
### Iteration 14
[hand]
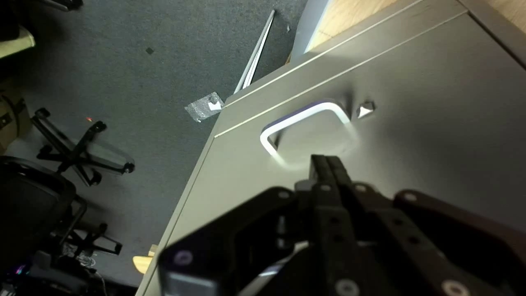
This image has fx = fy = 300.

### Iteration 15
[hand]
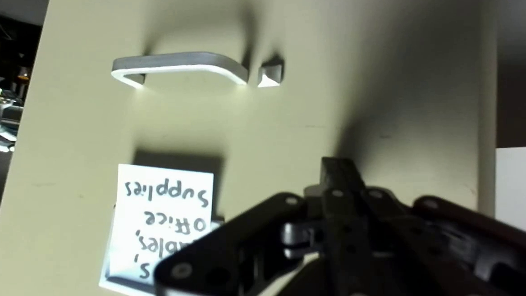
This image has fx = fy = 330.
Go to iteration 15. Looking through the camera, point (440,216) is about 4.4 in away.
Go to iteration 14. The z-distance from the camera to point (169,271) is 3.4 in.
